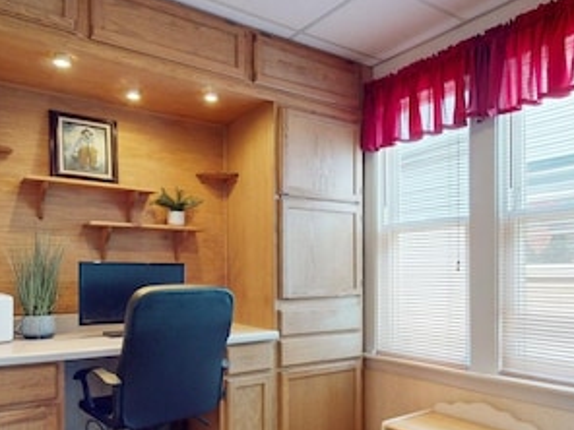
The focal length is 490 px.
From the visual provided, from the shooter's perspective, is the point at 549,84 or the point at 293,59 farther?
the point at 293,59

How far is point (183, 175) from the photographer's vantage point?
3199 mm

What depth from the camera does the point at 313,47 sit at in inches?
122

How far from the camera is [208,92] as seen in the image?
2771 millimetres

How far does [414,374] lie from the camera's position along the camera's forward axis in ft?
9.27

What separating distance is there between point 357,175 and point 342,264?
0.59 m

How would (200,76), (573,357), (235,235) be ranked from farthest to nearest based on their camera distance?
(235,235) > (200,76) > (573,357)

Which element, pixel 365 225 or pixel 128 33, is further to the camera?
pixel 365 225

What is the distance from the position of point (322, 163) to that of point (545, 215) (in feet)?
4.19

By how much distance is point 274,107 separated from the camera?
2927 millimetres

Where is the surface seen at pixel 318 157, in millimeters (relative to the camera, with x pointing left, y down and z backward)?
(-195, -328, -3060)

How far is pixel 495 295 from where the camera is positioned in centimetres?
249

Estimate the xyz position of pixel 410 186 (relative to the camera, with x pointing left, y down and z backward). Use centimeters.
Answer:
(-75, -15, -306)

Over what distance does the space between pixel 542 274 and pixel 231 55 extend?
193 cm

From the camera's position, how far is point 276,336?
270 centimetres

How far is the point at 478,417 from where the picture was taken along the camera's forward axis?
7.98ft

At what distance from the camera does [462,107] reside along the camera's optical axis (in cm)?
265

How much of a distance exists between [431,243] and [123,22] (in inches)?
77.6

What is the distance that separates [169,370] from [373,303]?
1525 millimetres

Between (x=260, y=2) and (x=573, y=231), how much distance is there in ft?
6.09

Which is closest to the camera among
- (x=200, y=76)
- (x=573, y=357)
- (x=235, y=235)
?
(x=573, y=357)

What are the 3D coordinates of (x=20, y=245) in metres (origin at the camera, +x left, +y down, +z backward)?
(1.41, 0.17, -2.63)

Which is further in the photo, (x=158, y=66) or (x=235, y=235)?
(x=235, y=235)
